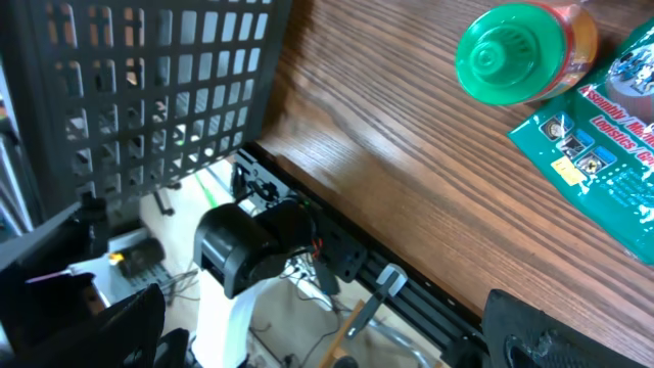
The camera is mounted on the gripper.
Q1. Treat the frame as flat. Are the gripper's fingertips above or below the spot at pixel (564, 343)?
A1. In the frame, the gripper's fingertips are above the spot at pixel (564, 343).

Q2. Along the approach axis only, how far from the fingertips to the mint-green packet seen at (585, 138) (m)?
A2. Along the tool axis, the mint-green packet seen at (585, 138) sits beyond the tool tip by 0.155 meters.

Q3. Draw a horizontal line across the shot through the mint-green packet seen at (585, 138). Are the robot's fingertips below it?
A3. Yes.

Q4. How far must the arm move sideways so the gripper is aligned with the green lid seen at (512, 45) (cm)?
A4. Relative to the jaws, the side-to-side position of the green lid seen at (512, 45) is 7.3 centimeters right.

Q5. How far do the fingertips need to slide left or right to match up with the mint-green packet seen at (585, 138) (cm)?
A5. Relative to the jaws, the side-to-side position of the mint-green packet seen at (585, 138) is 18.5 centimeters right.

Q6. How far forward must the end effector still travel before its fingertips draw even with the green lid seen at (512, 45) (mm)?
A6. The fingertips would draw even with the green lid seen at (512, 45) after a forward move of 67 millimeters.

